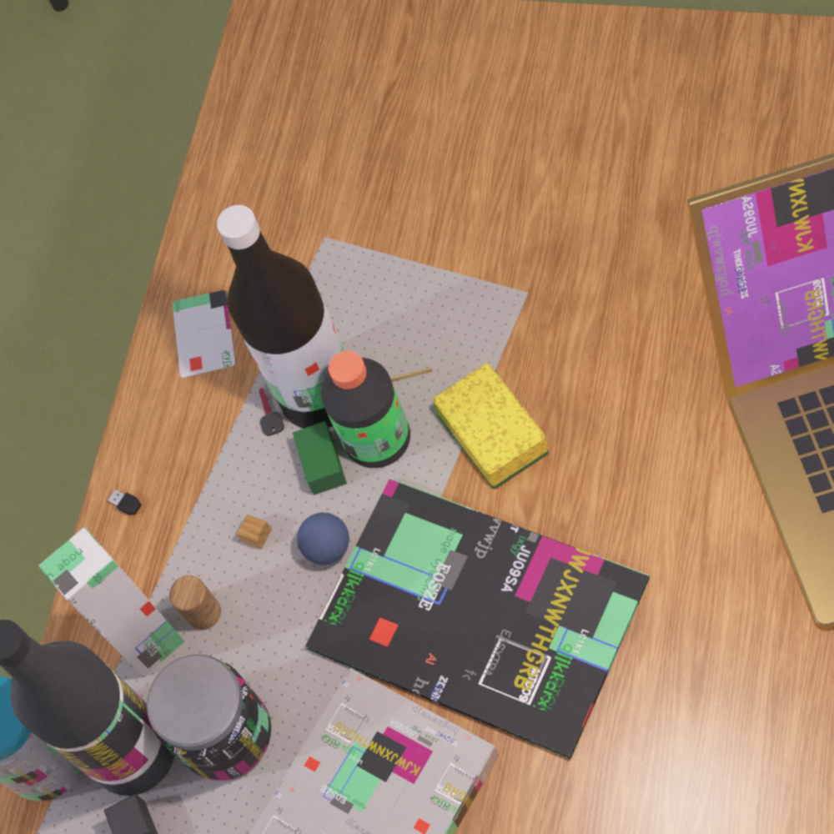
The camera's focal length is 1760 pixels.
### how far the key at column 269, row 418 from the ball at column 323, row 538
Around 0.5 feet.

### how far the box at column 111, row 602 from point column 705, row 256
Around 1.9 feet.

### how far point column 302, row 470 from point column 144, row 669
Around 0.7 feet.

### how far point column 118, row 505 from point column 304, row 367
Around 0.8 feet.

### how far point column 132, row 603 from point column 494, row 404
Around 1.2 feet.

